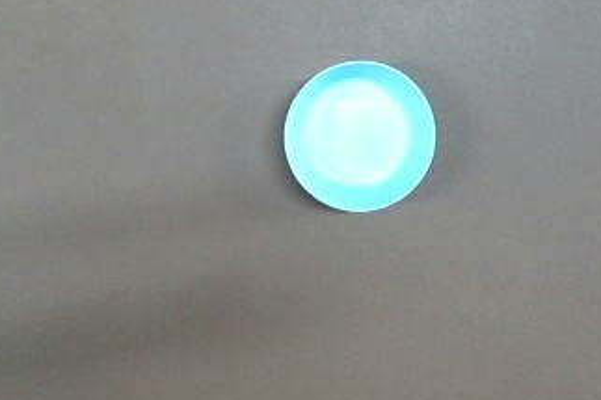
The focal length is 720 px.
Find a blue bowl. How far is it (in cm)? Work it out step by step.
Pixel: (361, 133)
Edges: (285, 136), (434, 136)
Size in the image = 434 - 285 = 149 px
Real size ~ 12.0 cm
Distance from the camera = focal length * real size / size in the image = 720 * 12.0 / 149 = 58.0 cm
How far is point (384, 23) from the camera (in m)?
0.597
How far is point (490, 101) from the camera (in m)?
0.603
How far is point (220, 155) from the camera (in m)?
0.614
